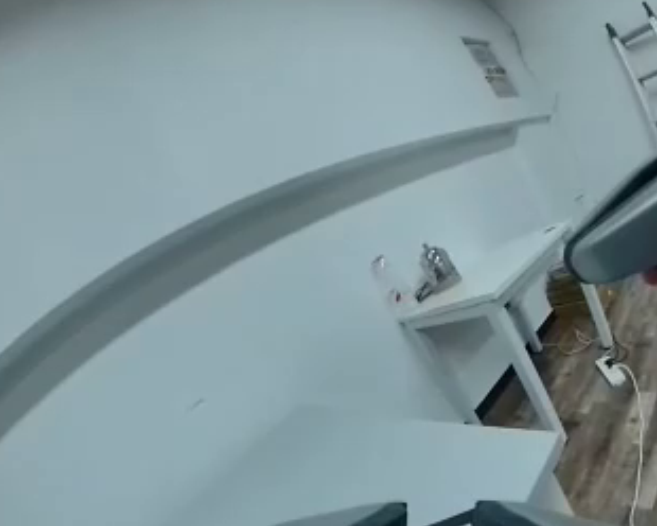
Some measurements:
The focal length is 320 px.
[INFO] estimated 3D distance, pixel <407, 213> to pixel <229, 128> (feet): 3
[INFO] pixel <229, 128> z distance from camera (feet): 4
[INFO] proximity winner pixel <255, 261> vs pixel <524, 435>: pixel <524, 435>
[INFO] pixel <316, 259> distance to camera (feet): 4
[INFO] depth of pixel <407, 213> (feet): 5
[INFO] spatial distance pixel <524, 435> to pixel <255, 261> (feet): 4
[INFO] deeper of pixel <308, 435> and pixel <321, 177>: pixel <321, 177>
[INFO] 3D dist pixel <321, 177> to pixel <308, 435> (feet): 3
